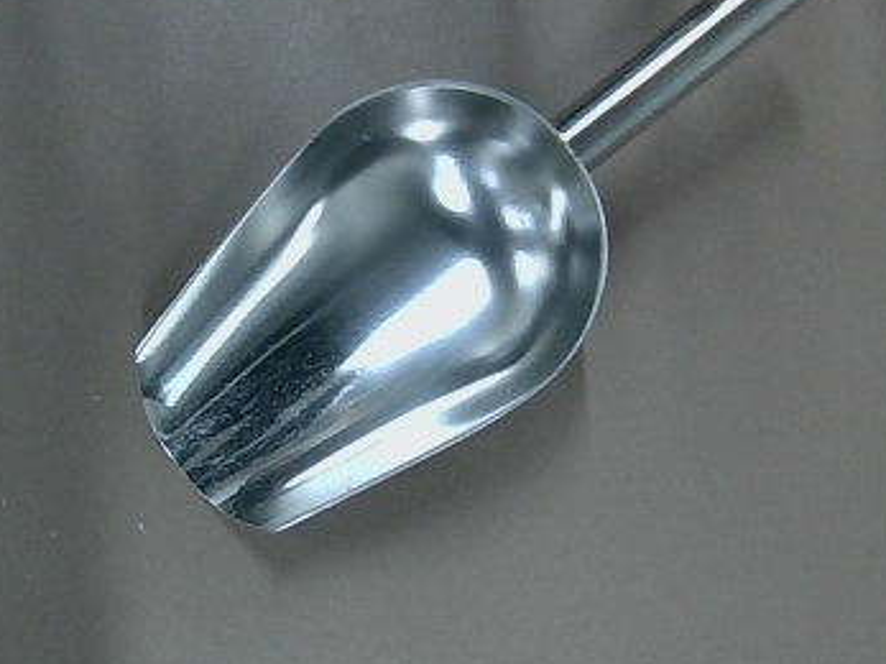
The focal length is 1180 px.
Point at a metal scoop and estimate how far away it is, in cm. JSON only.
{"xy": [386, 307], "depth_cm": 34.3}
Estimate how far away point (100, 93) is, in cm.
37.1
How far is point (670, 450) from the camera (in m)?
0.369
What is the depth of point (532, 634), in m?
0.368
